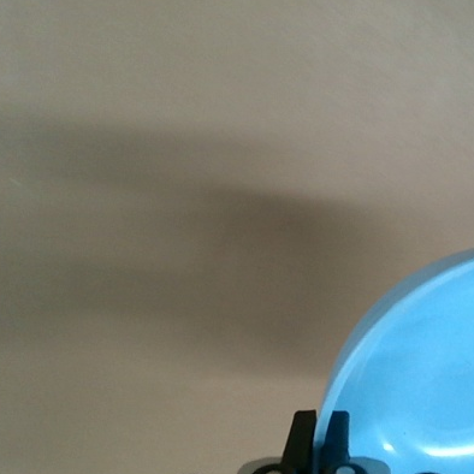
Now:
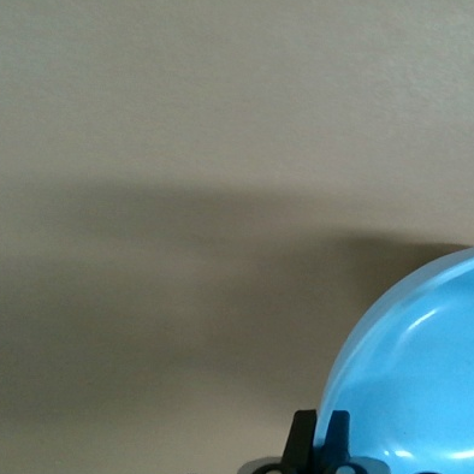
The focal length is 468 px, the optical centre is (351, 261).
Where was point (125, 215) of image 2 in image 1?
[327, 299]
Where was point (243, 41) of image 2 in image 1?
[436, 179]
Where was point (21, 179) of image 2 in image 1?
[251, 272]
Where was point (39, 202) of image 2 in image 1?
[262, 289]
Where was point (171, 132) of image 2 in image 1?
[373, 241]
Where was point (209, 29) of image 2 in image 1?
[414, 170]
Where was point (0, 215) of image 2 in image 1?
[230, 298]
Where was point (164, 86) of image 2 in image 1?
[373, 208]
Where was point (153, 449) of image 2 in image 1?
hidden
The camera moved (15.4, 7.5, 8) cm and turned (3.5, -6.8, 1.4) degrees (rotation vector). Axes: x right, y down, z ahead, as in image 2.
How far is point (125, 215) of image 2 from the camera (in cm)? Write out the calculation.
Same point in image 1: (327, 299)
Lens distortion: small
Corrected for the turn = (327, 299) rotated by (-3.5, 6.8, -1.4) degrees = (384, 328)
Disparity in x = 384 - 125 = 259 px
Pixels from centre = 384 - 351 = 33 px
Depth = (focal length × move right - pixels from centre × move ahead) / disparity = (468 × 15.4 - 33 × 8) / 259 = (7207.2 - 264) / 259 = 6943.2 / 259 = 26.8 cm
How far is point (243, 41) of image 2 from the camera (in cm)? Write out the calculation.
Same point in image 1: (436, 179)
Lens distortion: small
Corrected for the turn = (436, 179) rotated by (-3.5, 6.8, -1.4) degrees = (492, 204)
Disparity in x = 492 - 243 = 249 px
Pixels from centre = 492 - 351 = 141 px
Depth = (focal length × move right - pixels from centre × move ahead) / disparity = (468 × 15.4 - 141 × 8) / 249 = (7207.2 - 1128) / 249 = 6079.2 / 249 = 24.4 cm
